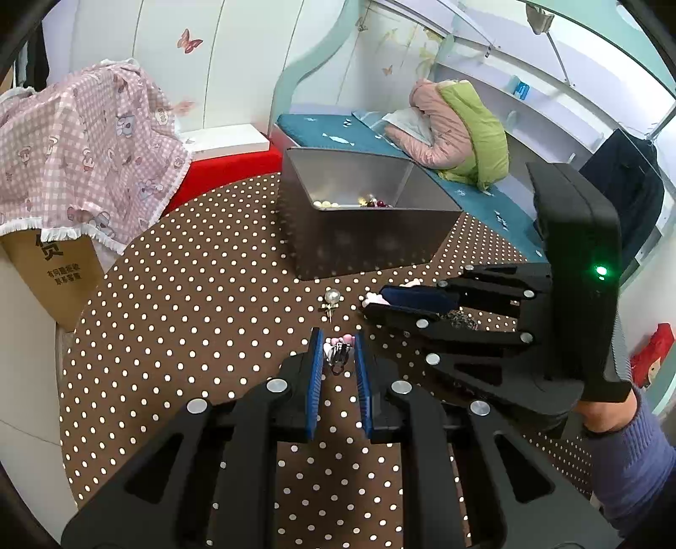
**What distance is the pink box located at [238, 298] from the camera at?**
This photo doesn't show any pink box.

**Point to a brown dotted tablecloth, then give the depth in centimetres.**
[190, 338], 14.5 cm

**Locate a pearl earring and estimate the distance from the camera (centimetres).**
[332, 300], 18.7 cm

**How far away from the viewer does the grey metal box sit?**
I'd say 18.6 cm.

